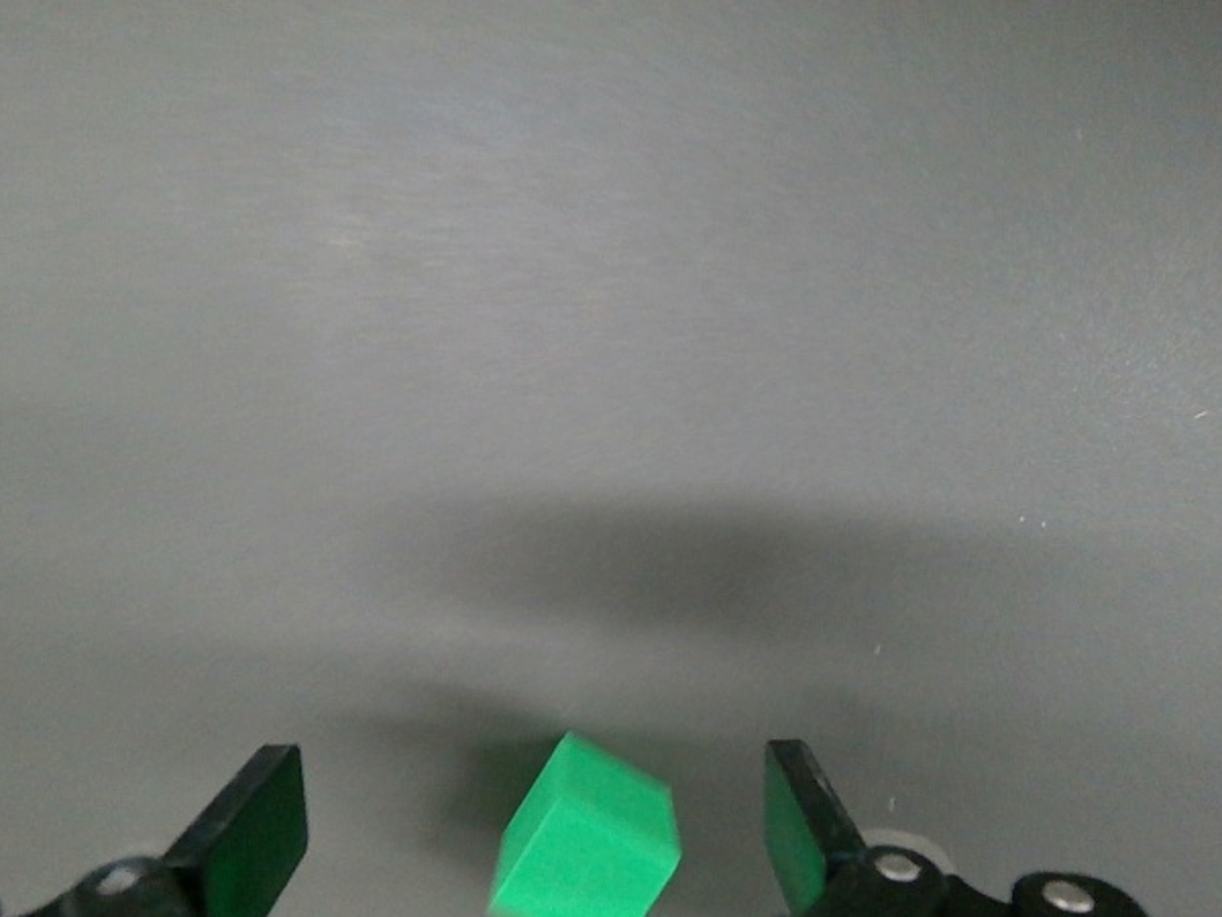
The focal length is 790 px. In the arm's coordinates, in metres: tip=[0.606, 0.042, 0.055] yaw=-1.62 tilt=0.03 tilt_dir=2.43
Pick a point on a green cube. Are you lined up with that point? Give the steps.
Green cube: pixel (585, 850)
Going straight down, the gripper lands at: (554, 691)
Error right in the image: about 0.009 m
Error up in the image: about -0.027 m
Image right, in the arm's axes = (cos(yaw), sin(yaw)) = (cos(-1.62), sin(-1.62)) = (-0.049, -0.999)
Image up, in the arm's axes = (-sin(yaw), cos(yaw)) = (0.999, -0.049)
Move = error right * image right + error up * image up = 0.009 * (-0.049, -0.999) + (-0.027) * (0.999, -0.049) = (-0.027, -0.008) m
New position = tip + move = (0.606, 0.042) + (-0.027, -0.008) = (0.579, 0.034) m
Distance to move = sqrt((-0.027)^2 + (-0.008)^2) = 0.028 m
Lined up (within 0.02 m)? 0.028 >= 0.02, so no
